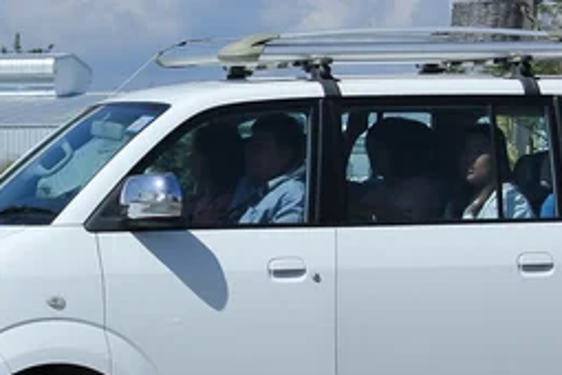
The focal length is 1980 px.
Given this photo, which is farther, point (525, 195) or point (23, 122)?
point (23, 122)

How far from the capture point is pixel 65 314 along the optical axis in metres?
9.16

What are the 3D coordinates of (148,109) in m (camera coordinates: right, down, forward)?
(-0.65, -0.38, 9.73)

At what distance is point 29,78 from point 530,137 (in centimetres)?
6158

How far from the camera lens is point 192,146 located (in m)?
9.58

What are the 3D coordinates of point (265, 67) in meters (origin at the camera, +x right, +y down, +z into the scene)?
(-0.08, -0.62, 10.23)

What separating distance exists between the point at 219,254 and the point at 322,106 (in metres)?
0.94

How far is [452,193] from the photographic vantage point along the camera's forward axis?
9.69 metres

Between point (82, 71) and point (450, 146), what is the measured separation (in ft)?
213

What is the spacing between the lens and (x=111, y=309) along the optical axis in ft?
30.2

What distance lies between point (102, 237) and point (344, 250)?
116 cm

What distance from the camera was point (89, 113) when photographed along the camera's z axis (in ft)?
33.2

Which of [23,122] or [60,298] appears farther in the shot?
[23,122]

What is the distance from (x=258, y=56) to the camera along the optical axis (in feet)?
32.8

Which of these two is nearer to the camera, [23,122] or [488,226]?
[488,226]

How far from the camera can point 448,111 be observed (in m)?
9.79

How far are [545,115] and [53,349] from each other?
2.75m

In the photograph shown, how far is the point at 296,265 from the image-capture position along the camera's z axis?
9.39 m

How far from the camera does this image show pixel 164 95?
9.83 m

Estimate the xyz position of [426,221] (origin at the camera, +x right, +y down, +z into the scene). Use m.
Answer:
(0.71, 0.17, 9.60)

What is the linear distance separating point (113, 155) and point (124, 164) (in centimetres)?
9
